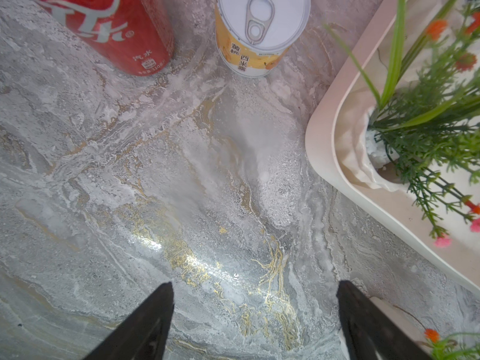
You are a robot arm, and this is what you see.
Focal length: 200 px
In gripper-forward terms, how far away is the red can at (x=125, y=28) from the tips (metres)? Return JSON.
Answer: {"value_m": 0.084}
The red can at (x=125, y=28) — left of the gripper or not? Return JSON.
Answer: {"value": true}
